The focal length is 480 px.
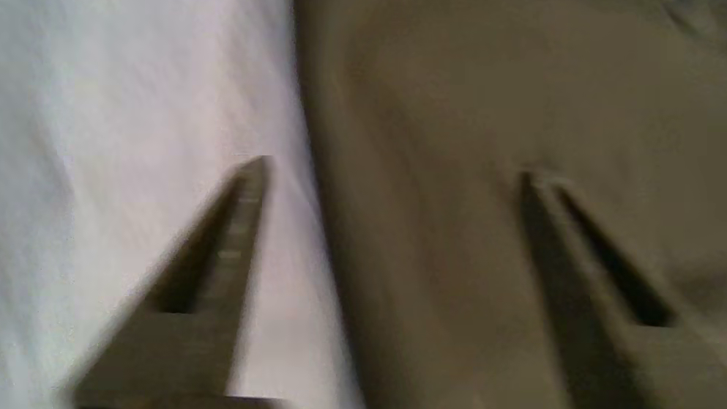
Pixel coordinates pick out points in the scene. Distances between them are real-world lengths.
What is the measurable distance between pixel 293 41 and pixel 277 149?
5.1 centimetres

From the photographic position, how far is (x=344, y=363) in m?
0.225

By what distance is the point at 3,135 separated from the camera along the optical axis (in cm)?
17.8

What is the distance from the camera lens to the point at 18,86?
0.177 meters

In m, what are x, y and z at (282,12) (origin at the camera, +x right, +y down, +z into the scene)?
(-0.037, -0.088, 0.215)

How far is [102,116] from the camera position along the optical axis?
189 millimetres

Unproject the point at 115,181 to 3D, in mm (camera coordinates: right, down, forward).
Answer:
(-102, -10, 192)

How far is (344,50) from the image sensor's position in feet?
0.716

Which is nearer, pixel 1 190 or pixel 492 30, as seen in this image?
pixel 1 190

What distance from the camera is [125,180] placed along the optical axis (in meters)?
0.193

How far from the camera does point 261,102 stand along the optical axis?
213mm

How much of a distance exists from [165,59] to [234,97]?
0.032 meters

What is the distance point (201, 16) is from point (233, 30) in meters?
0.014

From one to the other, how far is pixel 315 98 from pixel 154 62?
0.069 m

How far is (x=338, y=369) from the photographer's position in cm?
22.5

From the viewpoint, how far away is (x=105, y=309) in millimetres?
192

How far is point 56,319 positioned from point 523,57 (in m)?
0.252

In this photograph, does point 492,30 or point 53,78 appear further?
point 492,30

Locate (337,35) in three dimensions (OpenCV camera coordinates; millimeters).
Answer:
(-13, -78, 218)

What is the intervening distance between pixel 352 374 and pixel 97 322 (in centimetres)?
11.2
